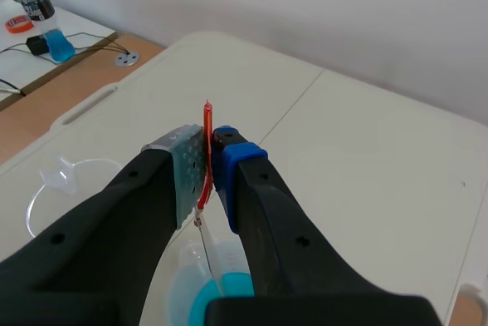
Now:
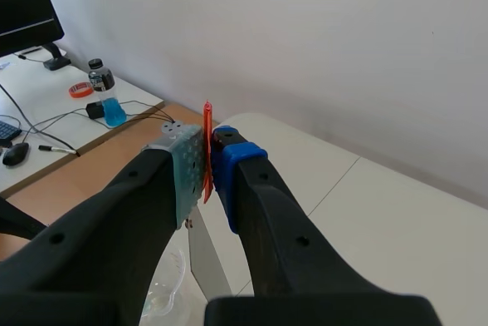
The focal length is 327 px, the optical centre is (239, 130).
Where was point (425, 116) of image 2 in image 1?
[392, 24]
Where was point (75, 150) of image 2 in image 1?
[18, 89]
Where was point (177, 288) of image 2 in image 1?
hidden
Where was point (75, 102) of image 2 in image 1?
[13, 38]
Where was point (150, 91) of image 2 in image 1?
[99, 22]
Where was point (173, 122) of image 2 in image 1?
[128, 54]
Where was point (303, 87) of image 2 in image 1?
[264, 2]
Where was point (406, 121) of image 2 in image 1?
[373, 31]
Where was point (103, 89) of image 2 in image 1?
[41, 18]
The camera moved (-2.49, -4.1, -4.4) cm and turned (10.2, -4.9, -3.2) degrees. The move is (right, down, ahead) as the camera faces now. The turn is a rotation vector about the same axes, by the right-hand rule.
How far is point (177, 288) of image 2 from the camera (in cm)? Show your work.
Match in image 1: hidden, so can't triangulate
Depth: about 31.9 cm
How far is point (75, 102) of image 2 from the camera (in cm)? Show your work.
Match in image 1: (13, 38)
Lens distortion: too large to triangulate
Depth: about 121.6 cm
